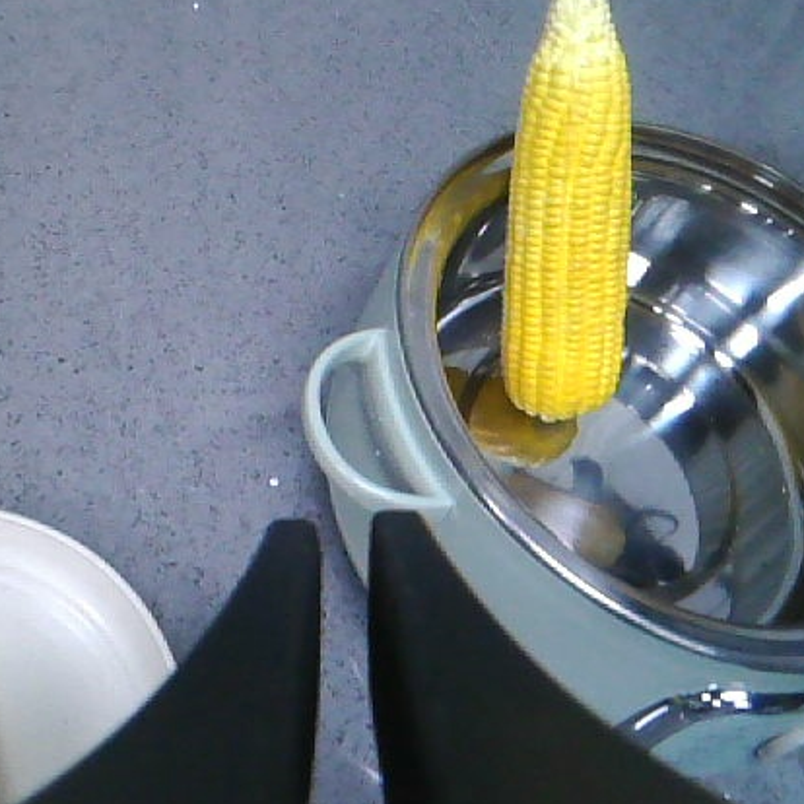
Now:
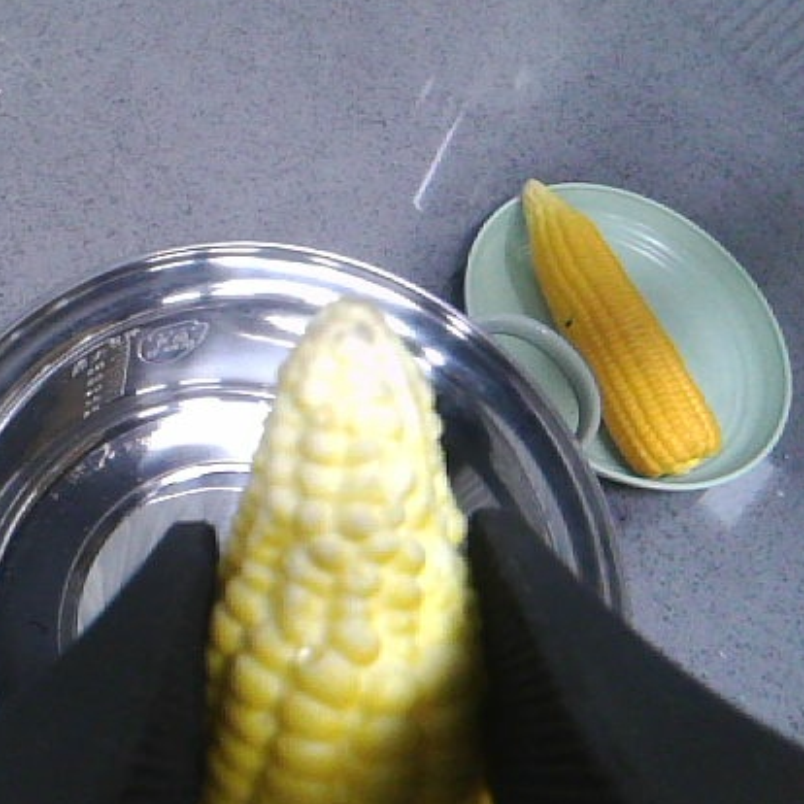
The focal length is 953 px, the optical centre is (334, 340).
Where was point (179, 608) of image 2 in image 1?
on the gripper
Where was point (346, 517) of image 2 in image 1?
moved
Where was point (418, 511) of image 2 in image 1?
moved
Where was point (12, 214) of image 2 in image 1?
[456, 139]
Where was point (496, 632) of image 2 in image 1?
on the gripper
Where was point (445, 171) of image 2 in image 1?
out of view
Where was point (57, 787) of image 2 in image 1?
on the gripper
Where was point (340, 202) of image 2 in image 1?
hidden
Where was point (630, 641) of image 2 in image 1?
on the gripper
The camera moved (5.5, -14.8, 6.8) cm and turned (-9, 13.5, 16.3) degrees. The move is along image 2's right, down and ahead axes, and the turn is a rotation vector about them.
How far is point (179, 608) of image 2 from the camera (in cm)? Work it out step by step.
In image 1: it moves with the camera, so can't triangulate
Estimated depth ≈ 9.2 cm
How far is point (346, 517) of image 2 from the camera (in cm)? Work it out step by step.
In image 1: it moved, so can't triangulate
Estimated depth ≈ 9.8 cm
